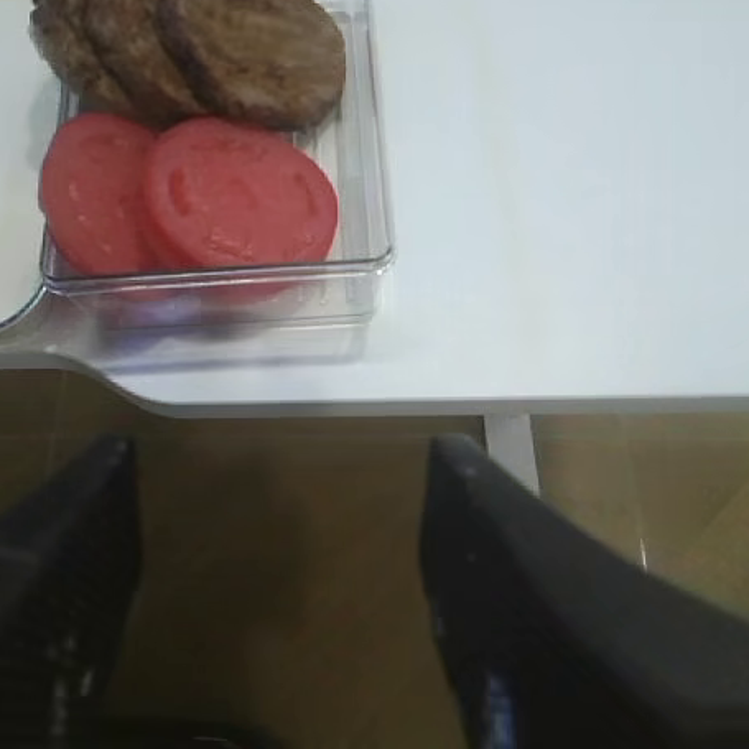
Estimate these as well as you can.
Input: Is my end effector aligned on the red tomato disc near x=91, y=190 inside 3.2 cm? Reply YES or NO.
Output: NO
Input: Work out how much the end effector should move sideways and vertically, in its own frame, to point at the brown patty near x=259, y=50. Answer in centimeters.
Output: 0.9 cm left; 5.2 cm up
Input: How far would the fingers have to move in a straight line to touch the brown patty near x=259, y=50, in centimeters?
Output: approximately 27.6 cm
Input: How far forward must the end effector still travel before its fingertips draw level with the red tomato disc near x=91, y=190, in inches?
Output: approximately 8.3 in
